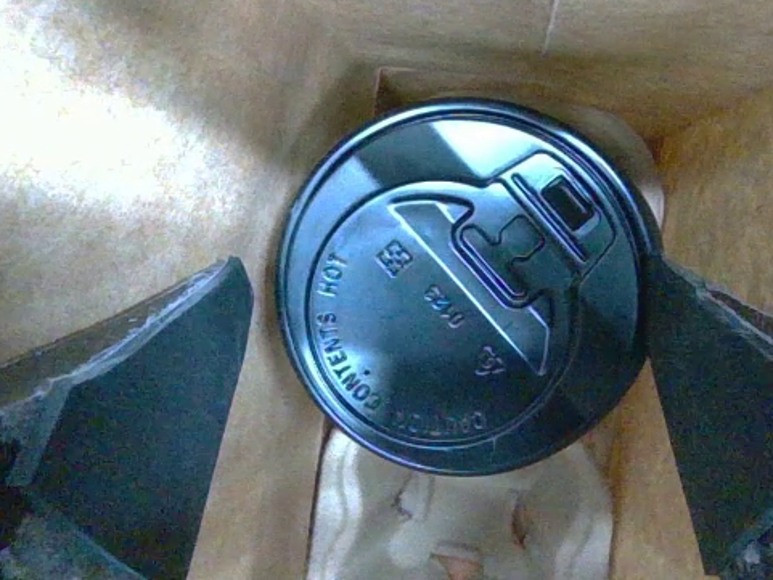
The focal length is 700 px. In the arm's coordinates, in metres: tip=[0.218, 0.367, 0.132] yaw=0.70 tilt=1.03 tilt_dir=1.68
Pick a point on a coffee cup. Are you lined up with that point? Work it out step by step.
Coffee cup: at (465, 291)
Where the gripper would land, going straight down: (432, 272)
Offset right in the picture ≈ 0.005 m
Offset up in the picture ≈ -0.005 m
Picture right, in the arm's axes = (cos(yaw), sin(yaw)) = (cos(0.70), sin(0.70)) = (0.765, 0.644)
Picture up, in the arm's axes = (-sin(yaw), cos(yaw)) = (-0.644, 0.765)
Move = offset right × picture right + offset up × picture up = 0.005 × (0.765, 0.644) + (-0.005) × (-0.644, 0.765) = (0.007, -0.001) m
Goal = tip + move = (0.218, 0.367) + (0.007, -0.001) = (0.225, 0.366) m
Distance to move = √(0.007² + (-0.001)²) = 0.007 m
Lined up (within 0.02 m)? 0.007 < 0.02, so yes
